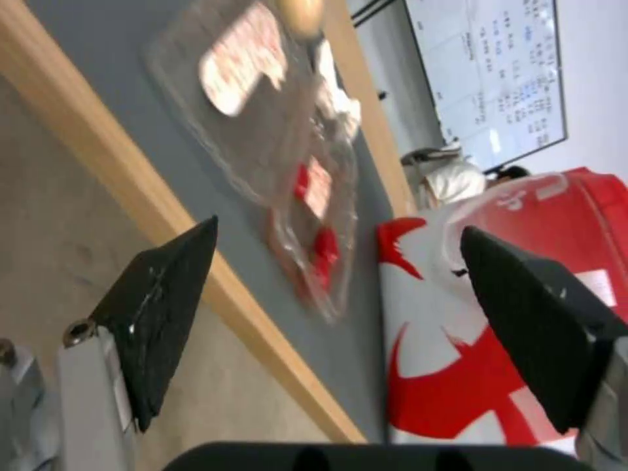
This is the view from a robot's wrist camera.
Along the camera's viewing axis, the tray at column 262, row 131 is 282 millimeters out.
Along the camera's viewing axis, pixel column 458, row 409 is 320 millimeters out.
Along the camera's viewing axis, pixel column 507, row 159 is 2961 millimeters out.
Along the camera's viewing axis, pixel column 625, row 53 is 2351 millimeters out.
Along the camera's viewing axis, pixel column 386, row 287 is 468 millimeters out.
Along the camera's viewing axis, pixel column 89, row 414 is 61 millimeters out.
